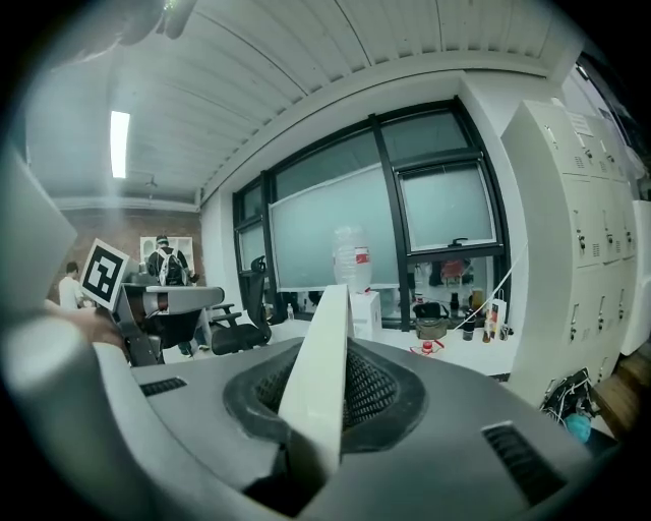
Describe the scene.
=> This is a wide fisheye view of an office-like room with dark-framed windows, a windowsill holding assorted items, and pale metal lockers on the right. On the left, people are near desks and a black office chair, with a black-and-white square marker in front of them. Grey and white gripper parts fill the foreground.
How far does the handle at x=320, y=367 lie from the point of view of this shot in cm? Use a full sentence.
=> The range from the camera to the handle at x=320, y=367 is 7 cm.
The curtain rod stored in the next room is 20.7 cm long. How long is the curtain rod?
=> 20.7 cm.
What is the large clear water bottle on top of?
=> A white water dispenser.
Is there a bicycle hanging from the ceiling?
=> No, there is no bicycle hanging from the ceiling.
How far away from the viewer does the point at x=430, y=314 sit in cm? Use a full sentence.
=> The estimated depth of the point at x=430, y=314 from the camera is 137 cm.
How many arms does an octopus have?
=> An octopus has eight arms.
